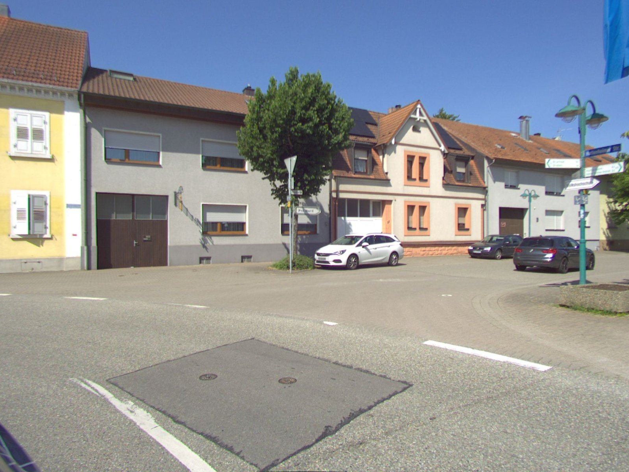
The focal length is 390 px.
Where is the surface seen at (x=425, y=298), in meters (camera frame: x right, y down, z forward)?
(2.39, 1.30, 8.46)

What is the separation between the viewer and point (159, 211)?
17.8 m

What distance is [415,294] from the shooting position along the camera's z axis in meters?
8.81

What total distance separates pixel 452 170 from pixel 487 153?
3.23m

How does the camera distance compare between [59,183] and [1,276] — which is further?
[59,183]

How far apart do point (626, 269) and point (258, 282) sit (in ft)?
50.6

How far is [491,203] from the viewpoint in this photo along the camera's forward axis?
27.9m

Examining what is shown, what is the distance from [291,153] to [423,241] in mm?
12253

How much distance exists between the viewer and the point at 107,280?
12772 millimetres

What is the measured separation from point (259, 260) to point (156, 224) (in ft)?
16.7

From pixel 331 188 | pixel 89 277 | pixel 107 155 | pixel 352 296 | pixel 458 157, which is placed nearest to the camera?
pixel 352 296

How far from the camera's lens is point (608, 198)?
3557 cm

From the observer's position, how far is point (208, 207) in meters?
18.6

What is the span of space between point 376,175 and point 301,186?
8.06 meters

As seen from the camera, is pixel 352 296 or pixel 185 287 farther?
pixel 185 287

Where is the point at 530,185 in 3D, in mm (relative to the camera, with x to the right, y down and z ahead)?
(16339, -3730, 30066)

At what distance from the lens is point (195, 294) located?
978 cm

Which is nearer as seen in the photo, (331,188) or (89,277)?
(89,277)

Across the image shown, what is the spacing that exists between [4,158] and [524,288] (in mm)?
18405

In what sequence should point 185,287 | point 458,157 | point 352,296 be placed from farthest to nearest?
point 458,157 > point 185,287 > point 352,296

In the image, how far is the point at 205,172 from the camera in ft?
60.3

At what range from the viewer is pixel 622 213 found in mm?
32304

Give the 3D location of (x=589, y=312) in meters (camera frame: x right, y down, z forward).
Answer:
(4.62, 1.26, 6.71)
